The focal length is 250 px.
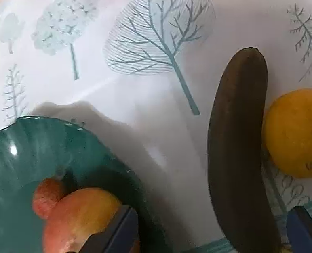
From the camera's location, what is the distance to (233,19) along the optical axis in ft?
0.597

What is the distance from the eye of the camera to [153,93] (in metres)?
0.189

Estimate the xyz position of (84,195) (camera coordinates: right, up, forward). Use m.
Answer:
(-0.044, -0.040, 0.140)

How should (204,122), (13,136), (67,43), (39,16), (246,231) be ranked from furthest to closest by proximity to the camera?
(39,16)
(67,43)
(13,136)
(204,122)
(246,231)

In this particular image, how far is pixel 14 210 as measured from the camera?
0.675 feet

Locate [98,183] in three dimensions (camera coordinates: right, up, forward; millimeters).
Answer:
(-42, -40, 174)

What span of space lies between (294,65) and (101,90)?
6.02 inches

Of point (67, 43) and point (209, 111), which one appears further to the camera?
point (67, 43)

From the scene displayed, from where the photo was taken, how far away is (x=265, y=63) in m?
0.151

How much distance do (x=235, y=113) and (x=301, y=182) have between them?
7.0cm

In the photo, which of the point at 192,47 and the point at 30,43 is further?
the point at 30,43

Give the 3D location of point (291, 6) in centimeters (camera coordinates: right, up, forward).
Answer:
(10.8, 10.6, 17.0)

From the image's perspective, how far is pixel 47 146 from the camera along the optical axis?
190mm

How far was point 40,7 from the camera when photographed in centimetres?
25.6

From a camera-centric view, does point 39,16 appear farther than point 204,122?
Yes

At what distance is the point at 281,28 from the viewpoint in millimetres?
169

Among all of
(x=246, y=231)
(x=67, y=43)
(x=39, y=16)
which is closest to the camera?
(x=246, y=231)

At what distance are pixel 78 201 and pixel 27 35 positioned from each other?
0.217 m

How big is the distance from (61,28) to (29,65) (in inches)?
1.99

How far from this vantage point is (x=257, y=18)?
0.176 metres

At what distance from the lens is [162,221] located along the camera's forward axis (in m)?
0.169

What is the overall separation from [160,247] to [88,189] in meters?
0.058

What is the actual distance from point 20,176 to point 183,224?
15.5 cm
